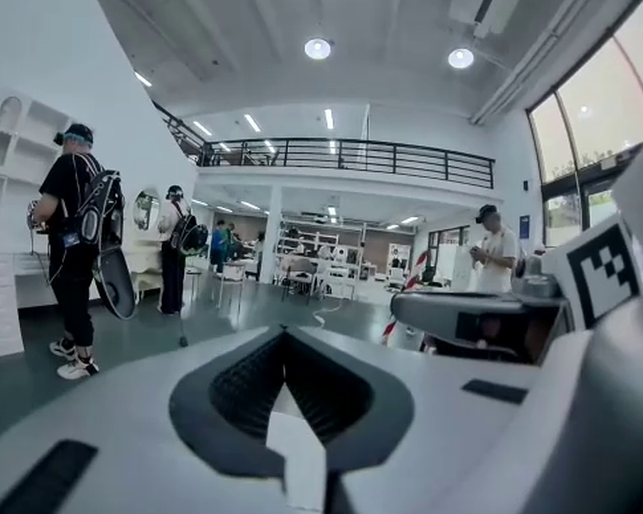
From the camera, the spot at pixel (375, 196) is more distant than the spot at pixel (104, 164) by 3.72 m.
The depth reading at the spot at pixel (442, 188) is 4.34 m.
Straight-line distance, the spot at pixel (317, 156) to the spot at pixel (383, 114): 2.40 m.
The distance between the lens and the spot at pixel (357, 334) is 3.03 m.
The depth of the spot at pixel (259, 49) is 3.77 m.
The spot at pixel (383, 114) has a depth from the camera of 4.97 m.
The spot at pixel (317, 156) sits 5.17 m from the camera.
